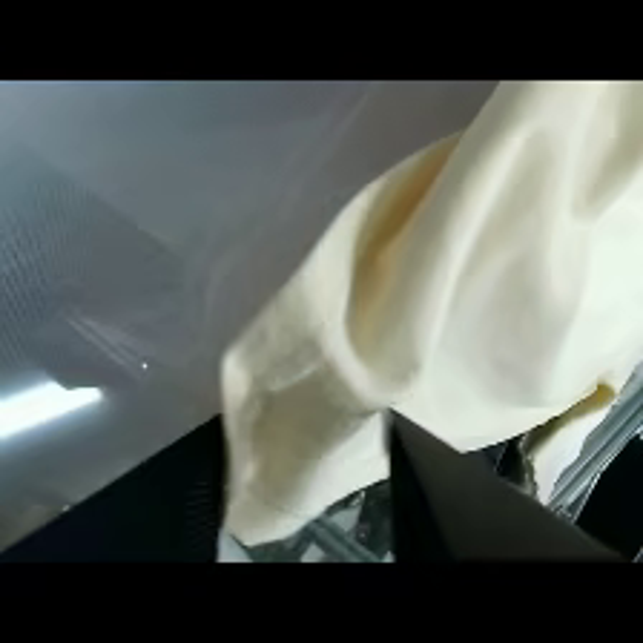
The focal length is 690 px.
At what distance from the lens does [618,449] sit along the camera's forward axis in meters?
0.76
